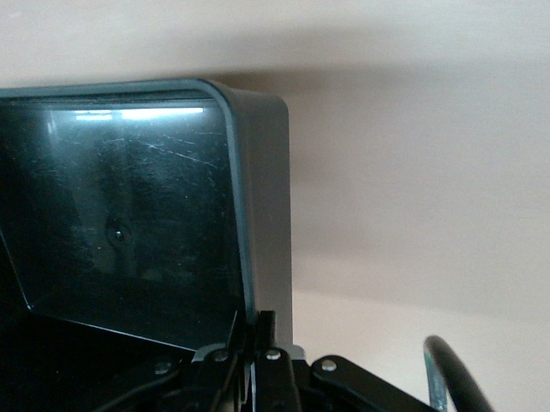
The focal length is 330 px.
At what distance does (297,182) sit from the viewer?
361 millimetres

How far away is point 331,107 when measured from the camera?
315 millimetres

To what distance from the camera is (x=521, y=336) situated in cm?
37.4

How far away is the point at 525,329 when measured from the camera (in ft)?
1.21

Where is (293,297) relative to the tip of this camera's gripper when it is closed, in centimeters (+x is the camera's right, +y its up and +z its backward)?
(3.2, -6.0, -27.9)

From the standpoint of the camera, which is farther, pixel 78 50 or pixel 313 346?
pixel 313 346

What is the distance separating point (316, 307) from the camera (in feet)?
1.45

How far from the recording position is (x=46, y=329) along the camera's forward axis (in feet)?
1.02

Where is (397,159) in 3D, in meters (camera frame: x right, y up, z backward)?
(0.116, 0.047, -0.320)

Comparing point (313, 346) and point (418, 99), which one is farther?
point (313, 346)

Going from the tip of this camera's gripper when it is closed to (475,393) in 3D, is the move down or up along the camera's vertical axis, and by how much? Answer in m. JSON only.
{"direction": "down", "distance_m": 0.020}

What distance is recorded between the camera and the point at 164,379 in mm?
104

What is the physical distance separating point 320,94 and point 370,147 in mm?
70

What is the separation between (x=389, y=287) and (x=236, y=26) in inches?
12.83

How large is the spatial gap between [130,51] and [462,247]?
0.40 metres

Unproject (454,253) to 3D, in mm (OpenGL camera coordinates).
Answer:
(187, -49, -350)

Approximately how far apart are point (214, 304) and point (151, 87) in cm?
19.1

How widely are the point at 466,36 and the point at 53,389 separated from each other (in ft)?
1.40

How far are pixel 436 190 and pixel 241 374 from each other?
0.896ft

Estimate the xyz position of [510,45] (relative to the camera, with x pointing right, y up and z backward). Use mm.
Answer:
(181, 125, -255)

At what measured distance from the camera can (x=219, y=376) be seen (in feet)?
0.34

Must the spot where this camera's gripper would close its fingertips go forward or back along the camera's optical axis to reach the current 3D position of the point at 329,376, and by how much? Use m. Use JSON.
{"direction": "back", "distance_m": 0.060}

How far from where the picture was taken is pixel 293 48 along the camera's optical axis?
300 mm

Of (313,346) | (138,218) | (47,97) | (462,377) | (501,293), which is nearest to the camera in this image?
(462,377)

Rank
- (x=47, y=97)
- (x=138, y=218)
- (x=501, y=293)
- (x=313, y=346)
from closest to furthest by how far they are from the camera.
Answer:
(x=47, y=97) → (x=138, y=218) → (x=501, y=293) → (x=313, y=346)

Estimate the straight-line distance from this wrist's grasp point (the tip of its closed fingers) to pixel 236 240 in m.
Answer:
0.10

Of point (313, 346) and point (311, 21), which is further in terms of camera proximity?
point (313, 346)
